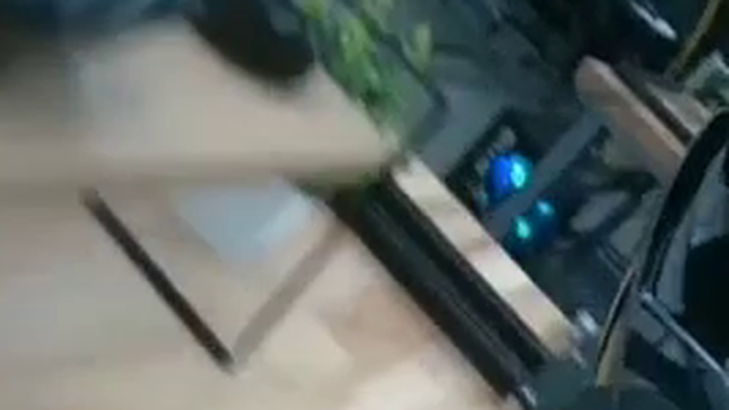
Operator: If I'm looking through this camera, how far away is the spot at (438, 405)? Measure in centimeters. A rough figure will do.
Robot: The spot at (438, 405) is at a depth of 55 centimeters.
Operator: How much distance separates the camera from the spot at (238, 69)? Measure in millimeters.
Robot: Looking through the camera, the spot at (238, 69) is about 365 millimeters away.
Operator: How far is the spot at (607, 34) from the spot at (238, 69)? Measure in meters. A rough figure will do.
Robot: The vector from the spot at (607, 34) to the spot at (238, 69) has a length of 4.11 meters.
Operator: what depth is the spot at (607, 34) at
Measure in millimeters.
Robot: The depth of the spot at (607, 34) is 4210 millimeters.
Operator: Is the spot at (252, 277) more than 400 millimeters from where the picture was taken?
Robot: yep
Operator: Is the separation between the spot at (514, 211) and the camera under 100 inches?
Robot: yep
